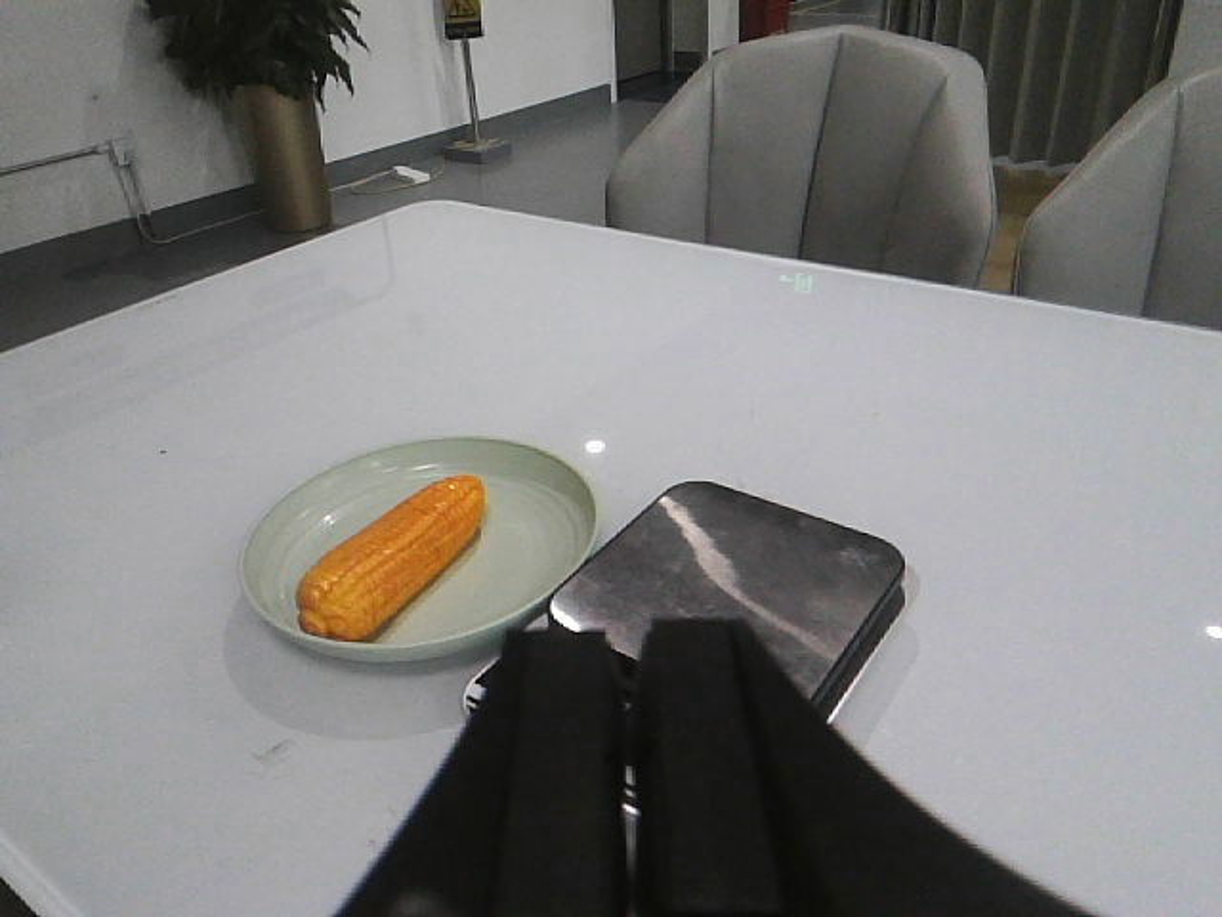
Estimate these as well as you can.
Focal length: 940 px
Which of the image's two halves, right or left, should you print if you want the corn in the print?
left

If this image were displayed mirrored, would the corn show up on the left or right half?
right

